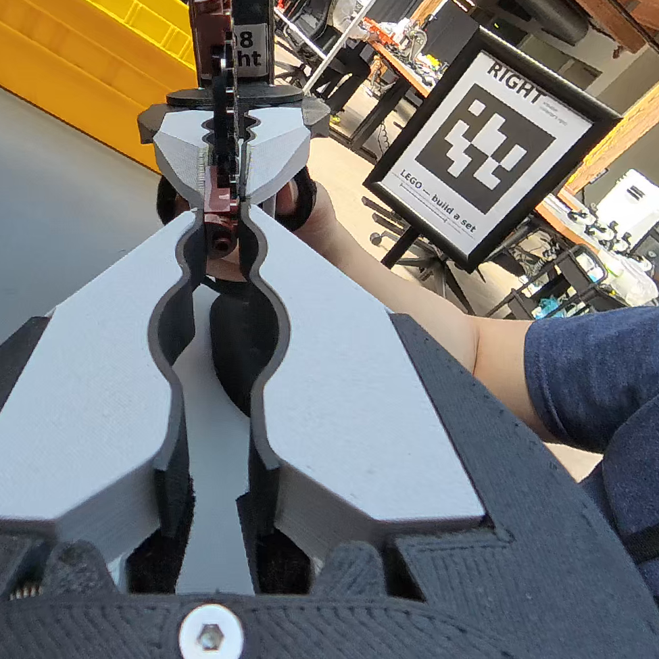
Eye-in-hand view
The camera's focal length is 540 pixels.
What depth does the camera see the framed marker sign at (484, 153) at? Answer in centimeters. I'd estimate 90.8 centimeters.
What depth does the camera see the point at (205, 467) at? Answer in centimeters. I'd estimate 29.8 centimeters.
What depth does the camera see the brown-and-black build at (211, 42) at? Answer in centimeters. I'd estimate 11.7 centimeters.
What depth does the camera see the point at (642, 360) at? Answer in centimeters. I'd estimate 42.7 centimeters.
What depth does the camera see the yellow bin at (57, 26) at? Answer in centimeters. I'd estimate 35.9 centimeters.
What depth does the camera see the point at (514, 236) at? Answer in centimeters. I'd estimate 273.7 centimeters.
